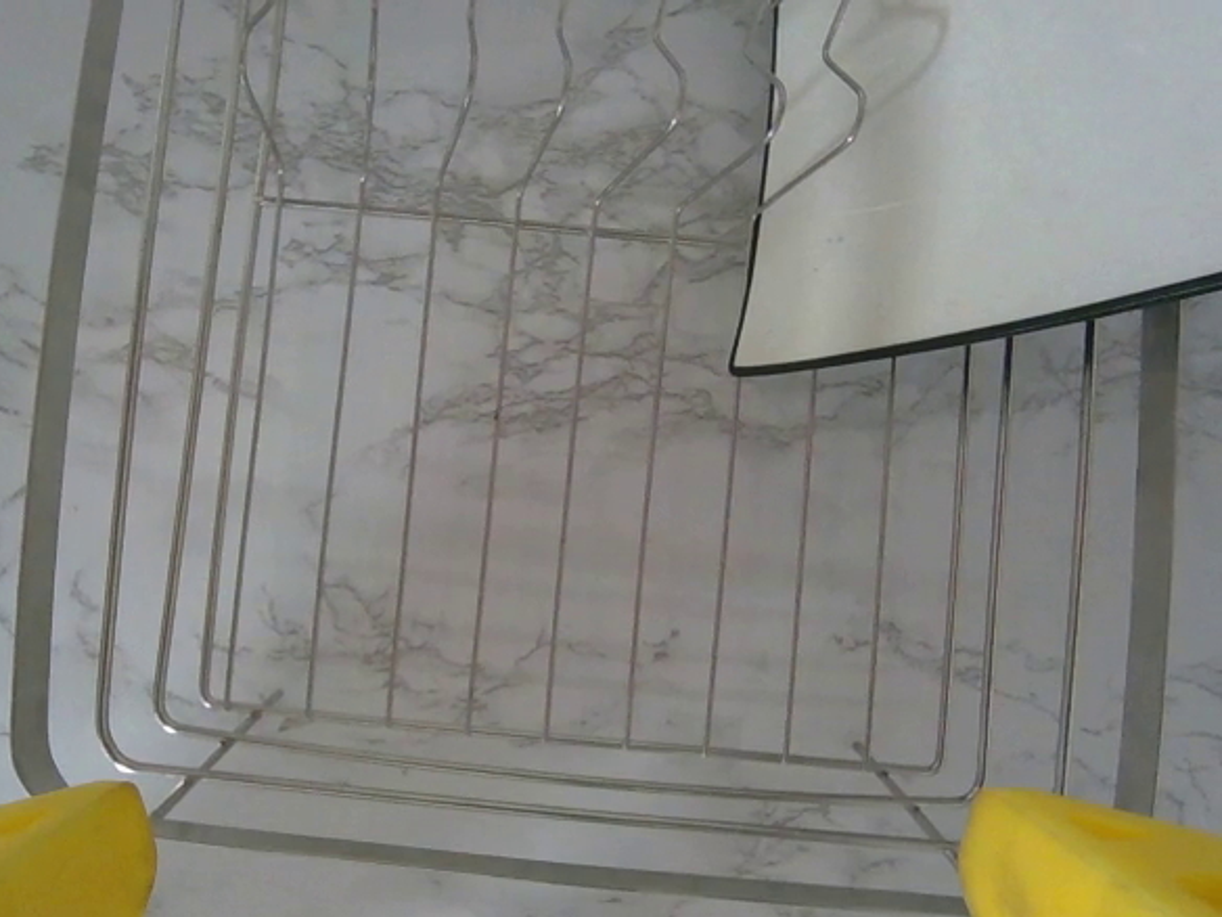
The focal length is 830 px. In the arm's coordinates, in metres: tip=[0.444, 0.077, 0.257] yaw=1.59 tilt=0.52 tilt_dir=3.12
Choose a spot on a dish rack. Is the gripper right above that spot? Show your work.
Dish rack: pixel (490, 587)
Spot straight below the gripper: (549, 655)
Gap right in the image ≈ -0.024 m
Gap up in the image ≈ 0.027 m
Image right, in the arm's axes = (cos(yaw), sin(yaw)) = (cos(1.59), sin(1.59)) = (-0.019, 1.000)
Image up, in the arm's axes = (-sin(yaw), cos(yaw)) = (-1.000, -0.019)
Move = gap right × image right + gap up × image up = -0.024 × (-0.019, 1.000) + 0.027 × (-1.000, -0.019) = (-0.027, -0.025) m
Goal = tip + move = (0.444, 0.077) + (-0.027, -0.025) = (0.417, 0.052) m
Distance to move = √((-0.027)² + (-0.025)²) = 0.037 m
Lined up (within 0.02 m)? 0.037 ≥ 0.02, so no
